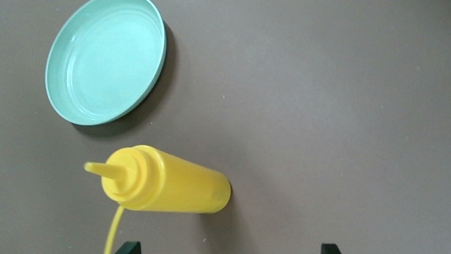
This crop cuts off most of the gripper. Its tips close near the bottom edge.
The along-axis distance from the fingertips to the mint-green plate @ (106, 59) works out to 11.5 inches.
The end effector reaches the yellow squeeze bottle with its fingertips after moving 2.4 inches left, 1.2 inches up and 1.7 inches forward.
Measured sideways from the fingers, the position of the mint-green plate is 7.8 inches left.
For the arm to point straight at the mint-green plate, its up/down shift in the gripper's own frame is 5.6 inches up.
